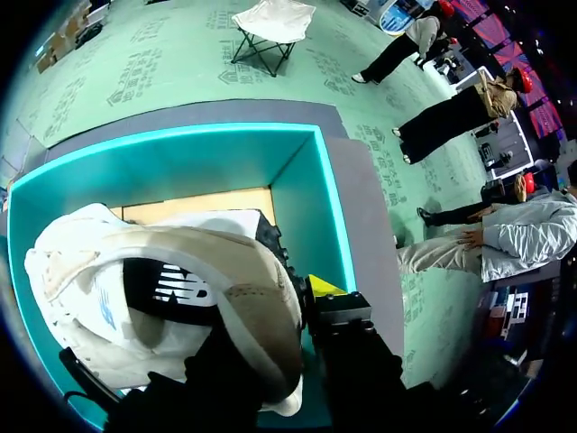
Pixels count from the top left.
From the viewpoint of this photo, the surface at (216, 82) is 115.9cm away.
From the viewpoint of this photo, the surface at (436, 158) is 208.4cm away.
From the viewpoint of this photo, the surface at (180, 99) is 102.8cm away.
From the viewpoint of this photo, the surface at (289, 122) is 127.9cm away.
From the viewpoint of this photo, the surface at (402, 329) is 30.5cm away.
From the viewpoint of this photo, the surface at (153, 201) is 19.2cm away.
